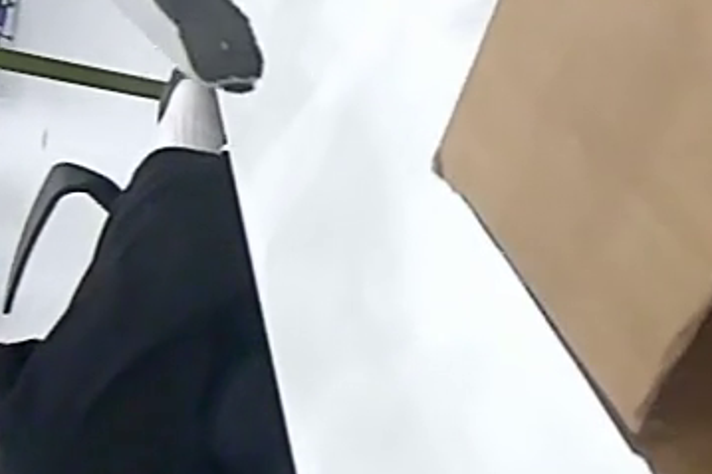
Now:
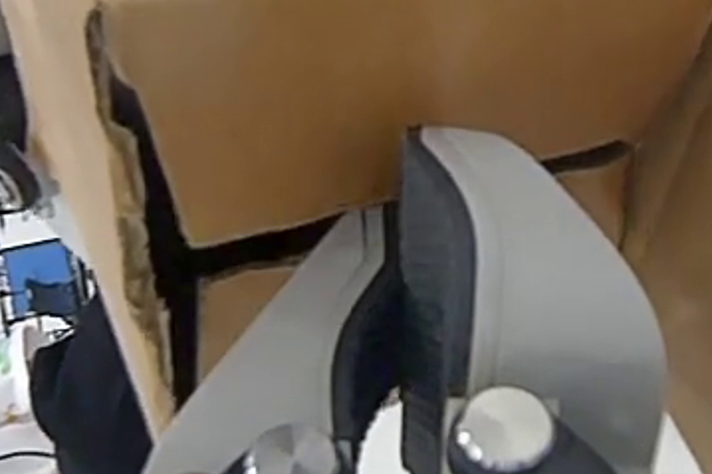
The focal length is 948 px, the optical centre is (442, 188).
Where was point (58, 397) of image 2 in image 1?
[17, 392]
